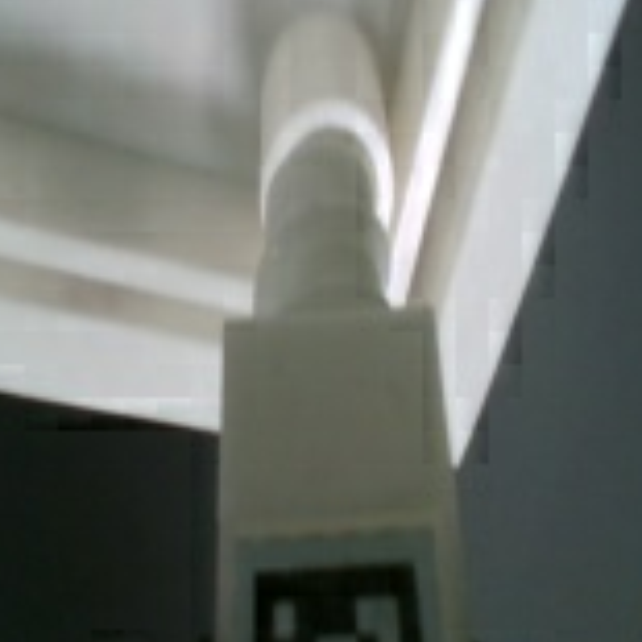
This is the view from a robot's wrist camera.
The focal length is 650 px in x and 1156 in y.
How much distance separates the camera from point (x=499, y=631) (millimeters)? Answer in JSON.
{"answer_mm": 289}

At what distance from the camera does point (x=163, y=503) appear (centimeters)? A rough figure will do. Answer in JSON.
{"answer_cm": 24}

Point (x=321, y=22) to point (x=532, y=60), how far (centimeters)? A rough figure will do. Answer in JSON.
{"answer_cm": 5}

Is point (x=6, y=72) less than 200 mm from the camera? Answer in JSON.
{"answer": true}

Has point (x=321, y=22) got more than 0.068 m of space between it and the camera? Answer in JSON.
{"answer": true}

